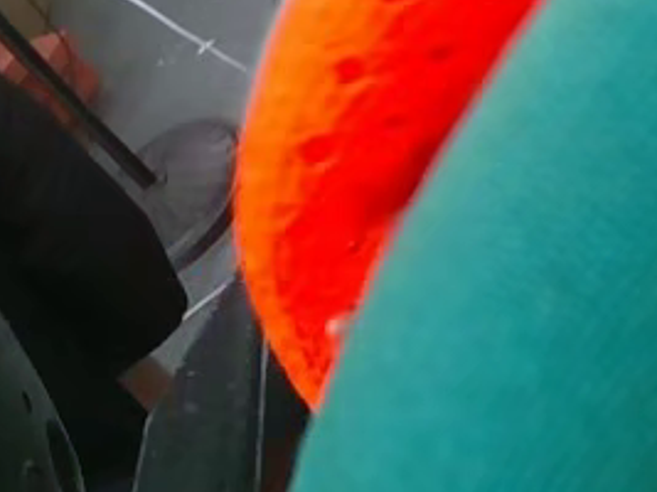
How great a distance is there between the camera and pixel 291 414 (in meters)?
0.069

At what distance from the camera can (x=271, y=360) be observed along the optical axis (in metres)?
0.072

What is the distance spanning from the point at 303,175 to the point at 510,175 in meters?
0.017

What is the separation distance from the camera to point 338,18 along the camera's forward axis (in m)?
0.056

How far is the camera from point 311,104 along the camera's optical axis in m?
0.060

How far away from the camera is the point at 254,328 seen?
7.6cm

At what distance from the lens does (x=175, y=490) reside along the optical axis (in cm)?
6.8

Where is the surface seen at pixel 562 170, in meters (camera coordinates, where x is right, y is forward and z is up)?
(0.012, 0.049, 0.004)

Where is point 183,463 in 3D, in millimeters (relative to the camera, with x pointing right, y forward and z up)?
(-10, 69, -15)

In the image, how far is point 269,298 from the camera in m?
0.065

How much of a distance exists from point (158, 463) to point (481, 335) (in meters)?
0.029

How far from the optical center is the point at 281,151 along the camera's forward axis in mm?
63

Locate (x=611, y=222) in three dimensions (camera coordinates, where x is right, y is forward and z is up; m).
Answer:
(0.014, 0.048, 0.001)

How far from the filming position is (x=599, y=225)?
0.048 metres
